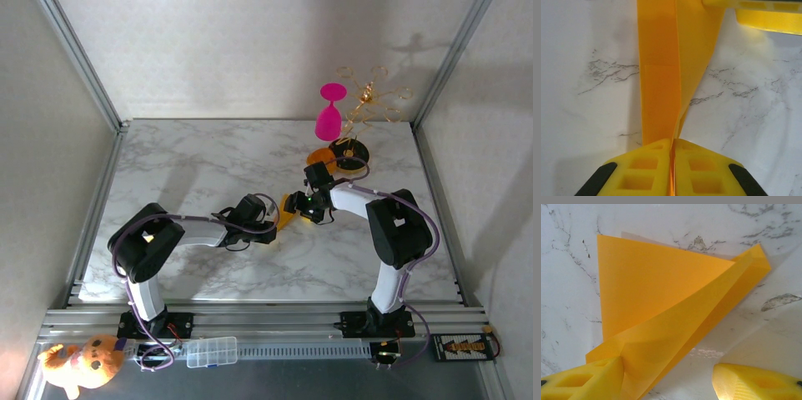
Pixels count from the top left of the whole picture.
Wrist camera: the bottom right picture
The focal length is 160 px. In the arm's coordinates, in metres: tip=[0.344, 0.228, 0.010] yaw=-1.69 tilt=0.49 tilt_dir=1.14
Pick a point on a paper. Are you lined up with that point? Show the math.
Paper: at (647, 293)
Going straight down, the gripper lands at: (674, 361)
Gap right in the image ≈ -0.017 m
Gap up in the image ≈ 0.040 m
Image right, in the arm's axes = (cos(yaw), sin(yaw)) = (cos(-1.69), sin(-1.69)) = (-0.119, -0.993)
Image up, in the arm's axes = (-sin(yaw), cos(yaw)) = (0.993, -0.119)
Move = gap right · image right + gap up · image up = -0.017 · (-0.119, -0.993) + 0.040 · (0.993, -0.119) = (0.042, 0.012) m
Target = tip + move = (0.344, 0.228) + (0.042, 0.012) = (0.386, 0.240) m
Length of the move = √(0.042² + 0.012²) = 0.044 m
Lined up (within 0.02 m)? 0.044 ≥ 0.02, so no
